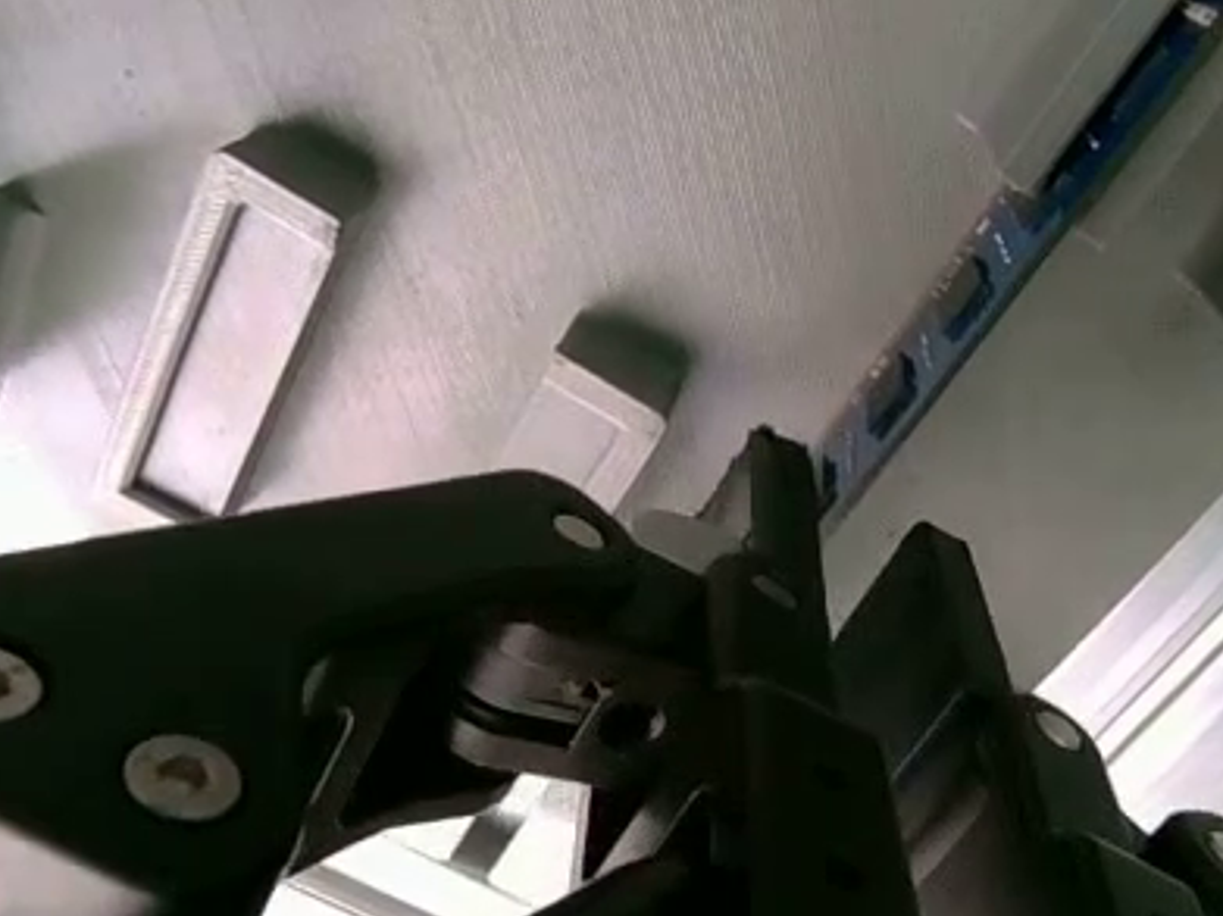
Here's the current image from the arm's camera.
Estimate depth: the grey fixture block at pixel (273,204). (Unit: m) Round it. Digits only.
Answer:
0.15
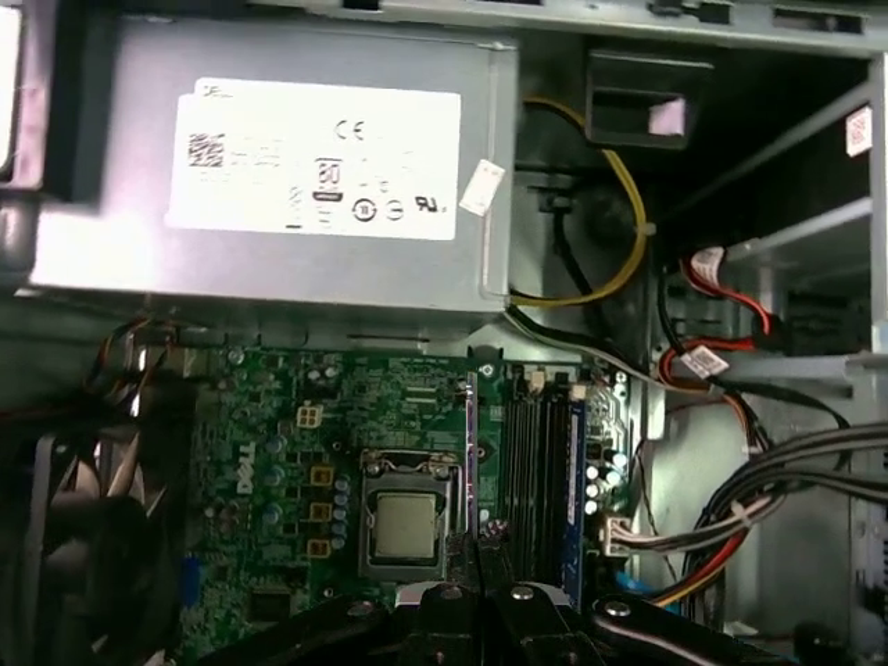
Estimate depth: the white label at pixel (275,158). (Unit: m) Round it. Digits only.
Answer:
0.15
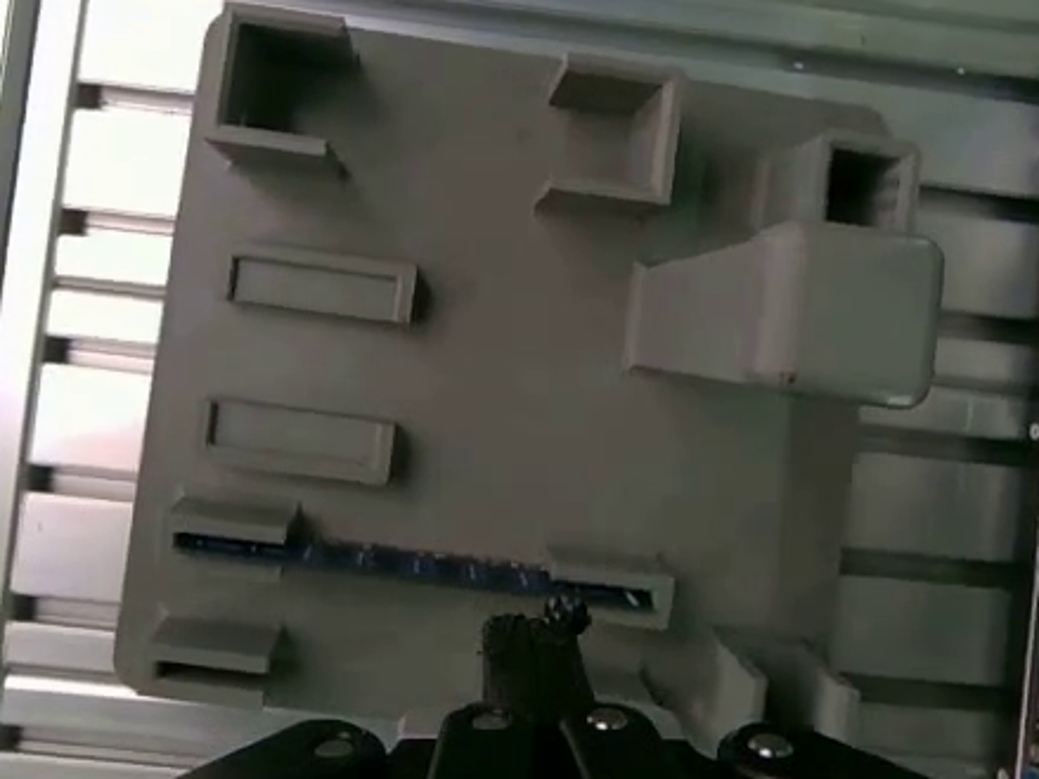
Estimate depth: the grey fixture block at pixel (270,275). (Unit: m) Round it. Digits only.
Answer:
0.27
